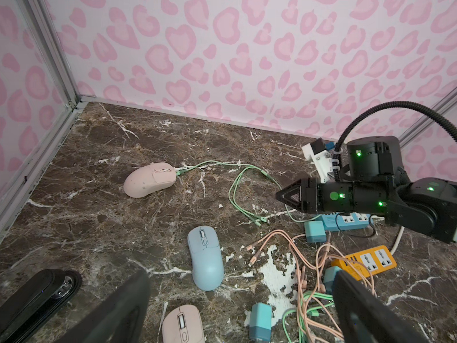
* **the teal charger at [261, 310] camera distance:** 322 mm
* **the light blue mouse at [208, 268] left-right relation to gripper:** Left
* **the light blue mouse at [208, 268] along-axis offset from the gripper tips:** 171 mm
* **the teal charger at [261, 310] alignment move from the gripper axis:** 34 mm to the right and 254 mm down
